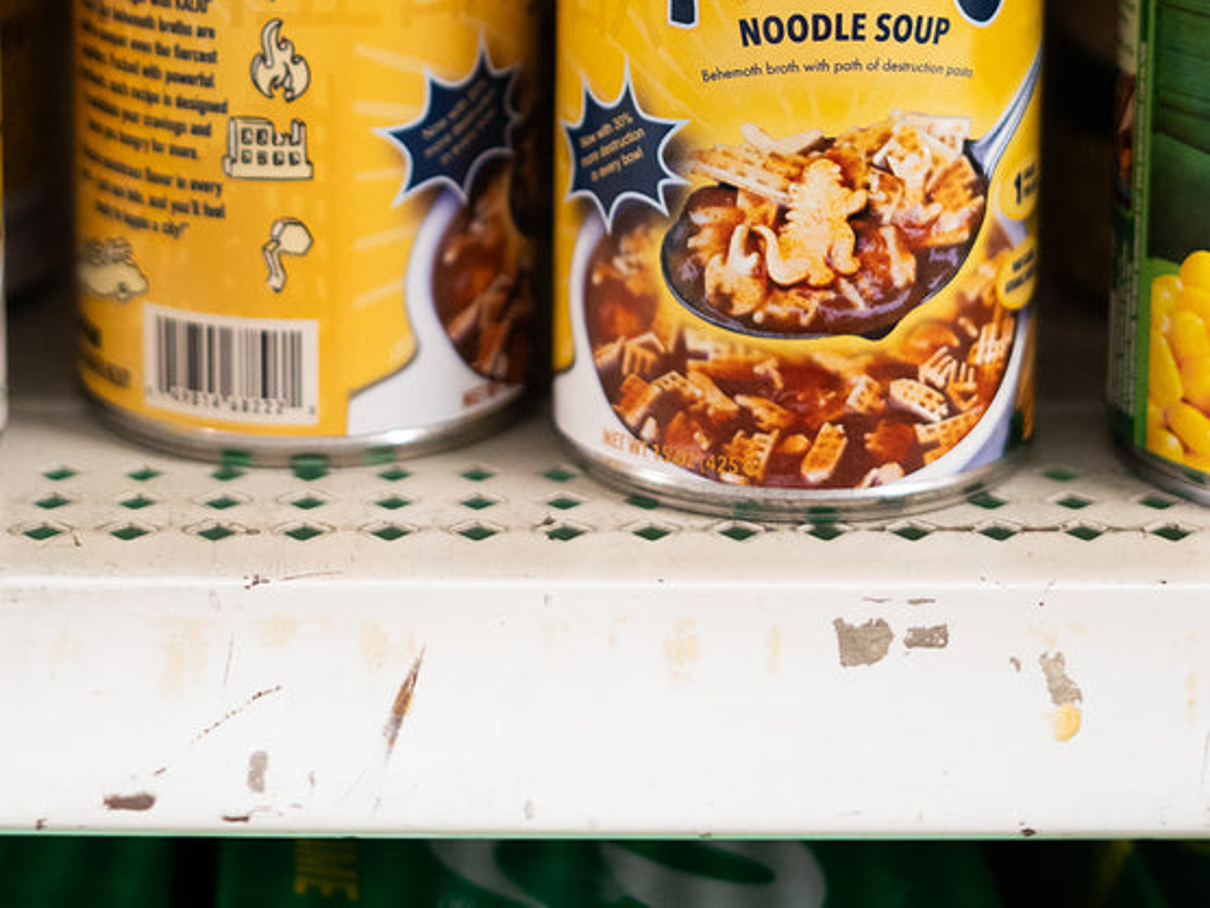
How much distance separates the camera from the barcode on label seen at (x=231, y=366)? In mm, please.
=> 544 millimeters
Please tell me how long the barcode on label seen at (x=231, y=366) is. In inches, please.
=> 1.1 inches
